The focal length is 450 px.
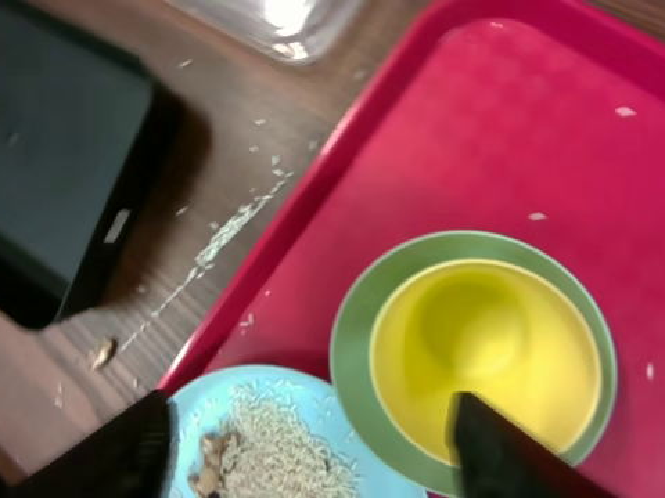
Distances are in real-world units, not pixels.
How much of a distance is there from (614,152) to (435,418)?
0.157 m

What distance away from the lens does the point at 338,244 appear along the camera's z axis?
0.261 metres

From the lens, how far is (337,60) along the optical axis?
261 millimetres

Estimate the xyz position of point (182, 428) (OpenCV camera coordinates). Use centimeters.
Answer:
(-9.5, 11.3, 27.7)

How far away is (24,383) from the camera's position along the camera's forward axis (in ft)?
1.068

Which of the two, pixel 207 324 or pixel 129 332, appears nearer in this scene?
pixel 207 324

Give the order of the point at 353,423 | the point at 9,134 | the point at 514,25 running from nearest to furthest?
the point at 353,423
the point at 514,25
the point at 9,134

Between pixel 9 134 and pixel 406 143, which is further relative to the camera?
pixel 9 134

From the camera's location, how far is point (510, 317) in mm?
234

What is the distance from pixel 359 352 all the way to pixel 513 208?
0.110 metres

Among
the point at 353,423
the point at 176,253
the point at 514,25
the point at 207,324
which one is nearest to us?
the point at 353,423

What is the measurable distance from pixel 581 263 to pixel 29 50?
387 millimetres

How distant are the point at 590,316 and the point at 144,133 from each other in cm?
24.4

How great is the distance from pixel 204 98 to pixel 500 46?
0.176 meters

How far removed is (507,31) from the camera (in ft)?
0.776

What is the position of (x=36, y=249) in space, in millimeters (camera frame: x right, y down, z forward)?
(-217, 1, 317)

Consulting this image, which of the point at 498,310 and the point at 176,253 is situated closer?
the point at 498,310

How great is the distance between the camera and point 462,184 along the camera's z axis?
0.801ft

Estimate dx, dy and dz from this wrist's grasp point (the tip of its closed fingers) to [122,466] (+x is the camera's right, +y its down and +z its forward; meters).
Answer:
(-0.029, 0.000, -0.025)

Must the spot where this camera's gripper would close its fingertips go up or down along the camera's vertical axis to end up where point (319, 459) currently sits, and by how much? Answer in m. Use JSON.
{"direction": "down", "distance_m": 0.087}

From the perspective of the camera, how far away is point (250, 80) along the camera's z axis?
0.902 ft

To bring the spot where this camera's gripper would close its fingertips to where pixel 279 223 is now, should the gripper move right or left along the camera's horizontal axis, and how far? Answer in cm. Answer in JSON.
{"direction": "left", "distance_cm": 2.6}

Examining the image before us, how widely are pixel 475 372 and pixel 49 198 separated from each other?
1.007 ft

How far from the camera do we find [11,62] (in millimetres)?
319

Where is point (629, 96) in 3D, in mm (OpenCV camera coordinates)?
(145, -75, 224)

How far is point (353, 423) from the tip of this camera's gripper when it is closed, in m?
0.129

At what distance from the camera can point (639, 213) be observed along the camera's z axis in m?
0.224
